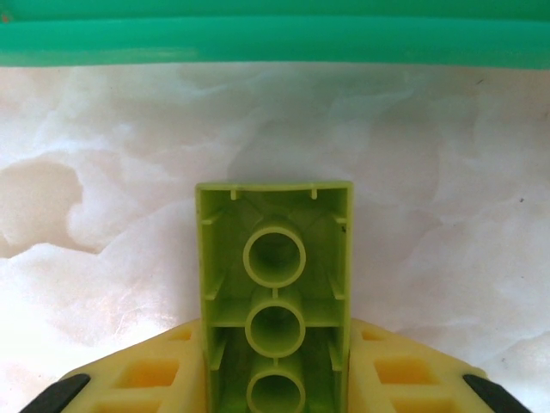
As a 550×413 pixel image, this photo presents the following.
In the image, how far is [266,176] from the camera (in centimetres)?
9.1

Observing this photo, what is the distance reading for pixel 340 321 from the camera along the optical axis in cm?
7.7

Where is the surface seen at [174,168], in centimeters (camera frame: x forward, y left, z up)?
(9.1, 2.7, 1.1)

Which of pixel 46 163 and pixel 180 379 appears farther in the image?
pixel 46 163

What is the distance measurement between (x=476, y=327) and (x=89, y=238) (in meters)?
0.11

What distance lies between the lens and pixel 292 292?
0.08 metres

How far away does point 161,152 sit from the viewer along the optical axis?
0.09 meters

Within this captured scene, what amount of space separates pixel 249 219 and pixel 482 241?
0.06 metres

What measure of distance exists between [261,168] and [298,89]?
0.02 meters

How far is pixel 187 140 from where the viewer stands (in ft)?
0.29

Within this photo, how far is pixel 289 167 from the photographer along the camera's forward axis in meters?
0.09

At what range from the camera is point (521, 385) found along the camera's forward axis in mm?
95

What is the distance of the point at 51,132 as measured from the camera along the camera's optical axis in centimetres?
9.1

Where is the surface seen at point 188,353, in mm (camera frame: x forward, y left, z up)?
(72, 19, -31)

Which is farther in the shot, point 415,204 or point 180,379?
point 415,204

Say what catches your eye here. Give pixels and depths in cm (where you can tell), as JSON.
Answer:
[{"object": "smooth green bin", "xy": [275, 39]}, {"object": "light-green brick", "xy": [275, 259], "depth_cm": 8.8}]

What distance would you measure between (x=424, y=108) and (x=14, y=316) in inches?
5.10
